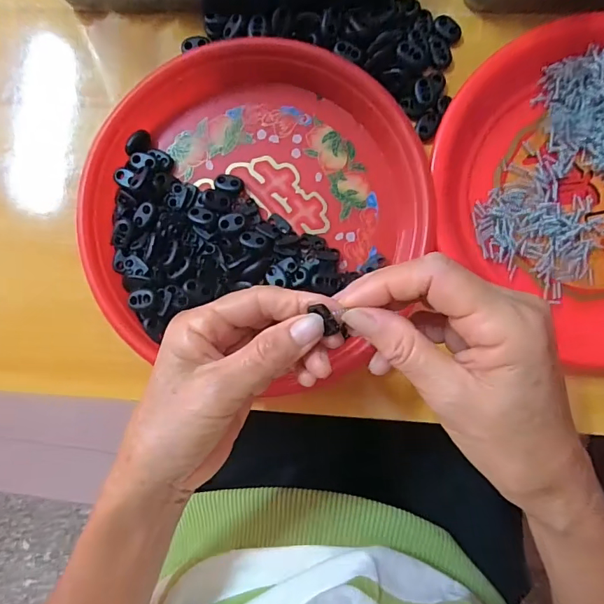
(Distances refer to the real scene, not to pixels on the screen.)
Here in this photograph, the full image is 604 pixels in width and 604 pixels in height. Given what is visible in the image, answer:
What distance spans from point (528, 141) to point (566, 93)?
0.039 m

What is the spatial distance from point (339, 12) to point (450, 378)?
25.9 cm

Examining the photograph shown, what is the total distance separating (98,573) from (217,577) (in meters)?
0.100

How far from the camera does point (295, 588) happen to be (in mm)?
284

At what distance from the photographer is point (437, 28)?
1.106 ft

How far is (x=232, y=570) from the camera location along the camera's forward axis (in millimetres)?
306

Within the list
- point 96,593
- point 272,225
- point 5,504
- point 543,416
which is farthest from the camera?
point 5,504

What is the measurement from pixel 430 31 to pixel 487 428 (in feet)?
0.939

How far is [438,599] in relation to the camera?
29.1cm

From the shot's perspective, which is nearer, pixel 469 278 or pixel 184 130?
pixel 469 278

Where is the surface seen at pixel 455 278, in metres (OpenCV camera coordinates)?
(0.063, -0.009, 0.192)

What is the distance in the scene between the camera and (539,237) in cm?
33.1

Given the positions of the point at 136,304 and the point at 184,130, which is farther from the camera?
the point at 184,130

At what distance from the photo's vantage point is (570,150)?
33.2 centimetres

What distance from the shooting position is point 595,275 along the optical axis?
0.333 m

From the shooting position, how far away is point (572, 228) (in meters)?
0.330

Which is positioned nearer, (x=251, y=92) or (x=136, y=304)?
(x=136, y=304)

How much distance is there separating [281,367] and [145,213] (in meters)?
0.164

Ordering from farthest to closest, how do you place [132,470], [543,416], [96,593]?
1. [96,593]
2. [132,470]
3. [543,416]

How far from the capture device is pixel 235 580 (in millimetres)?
304

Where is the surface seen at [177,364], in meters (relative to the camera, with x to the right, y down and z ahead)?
(-0.062, 0.031, 0.218)

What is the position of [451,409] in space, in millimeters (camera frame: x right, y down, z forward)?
(64, 47, 200)

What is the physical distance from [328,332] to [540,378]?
9.3 centimetres
